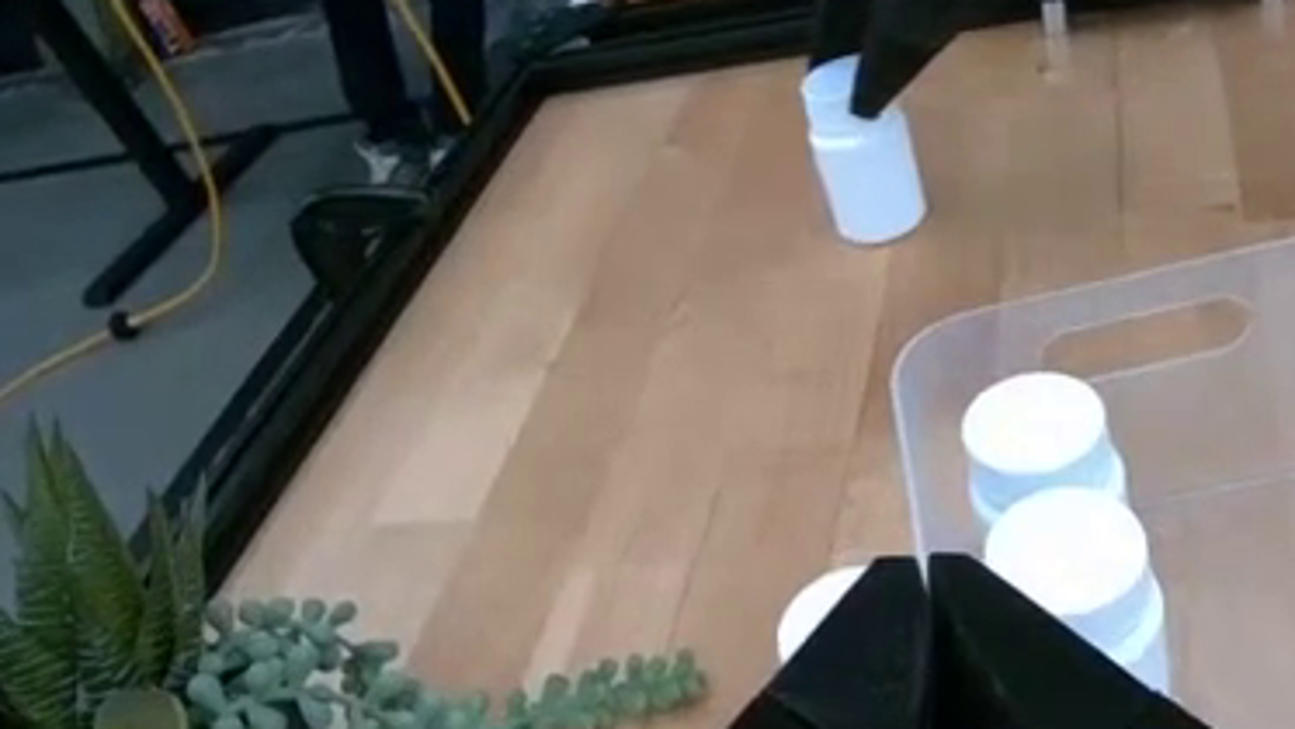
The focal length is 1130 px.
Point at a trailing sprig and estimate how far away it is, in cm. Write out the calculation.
Pixel: (269, 664)
Opposite edges: (199, 660), (626, 719)
Apparent span = sqrt((626 - 199)^2 + (719 - 660)^2) = 431 px
Real span ≈ 11.5 cm
Depth = focal length * real span / apparent span = 1130 * 11.5 / 431 = 30.2 cm
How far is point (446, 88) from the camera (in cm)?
215.9
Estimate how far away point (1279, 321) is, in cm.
31.0
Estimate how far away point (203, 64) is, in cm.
354.1
